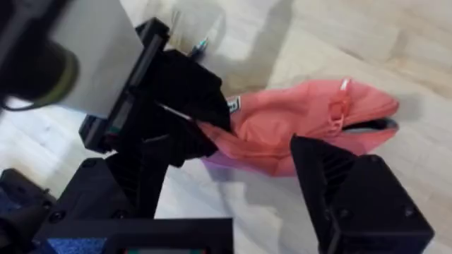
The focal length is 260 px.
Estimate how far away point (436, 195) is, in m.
0.28
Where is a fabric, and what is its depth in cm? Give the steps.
Location: (308, 110)
Endpoints: (216, 145), (397, 107)
Span in the image = √((397 − 216)² + (145 − 107)²) = 185 px
True span ≈ 17.2 cm
Depth = focal length × true span ÷ span in the image = 260 × 17.2 ÷ 185 = 24.2 cm
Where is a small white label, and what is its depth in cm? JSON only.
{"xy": [236, 101], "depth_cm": 28.0}
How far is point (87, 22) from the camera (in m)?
0.10
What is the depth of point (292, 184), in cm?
31.4
